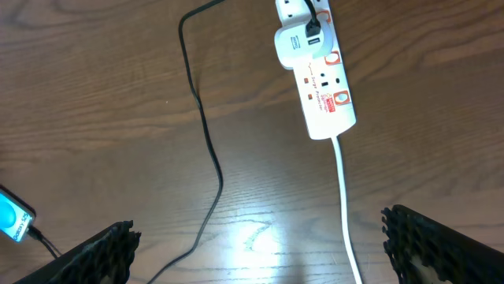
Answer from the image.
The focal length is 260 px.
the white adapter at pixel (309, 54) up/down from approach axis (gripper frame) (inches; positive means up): 1.5
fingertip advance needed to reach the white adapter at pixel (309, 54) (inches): 9.9
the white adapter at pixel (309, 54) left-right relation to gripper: right
